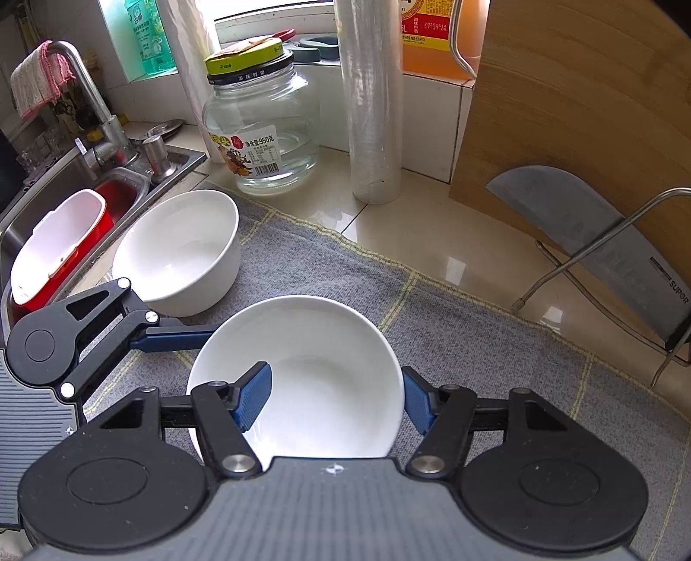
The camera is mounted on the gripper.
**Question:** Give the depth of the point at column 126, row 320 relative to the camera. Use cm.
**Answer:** The distance from the camera to the point at column 126, row 320 is 13.9 centimeters.

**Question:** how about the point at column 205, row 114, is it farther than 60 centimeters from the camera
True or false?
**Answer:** False

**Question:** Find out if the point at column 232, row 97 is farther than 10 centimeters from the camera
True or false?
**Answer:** True

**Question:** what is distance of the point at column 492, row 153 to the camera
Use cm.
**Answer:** Along the camera's viewing axis, the point at column 492, row 153 is 16.7 centimeters out.

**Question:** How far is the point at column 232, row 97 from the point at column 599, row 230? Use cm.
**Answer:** Going straight from the point at column 232, row 97 to the point at column 599, row 230 covers 29.5 centimeters.

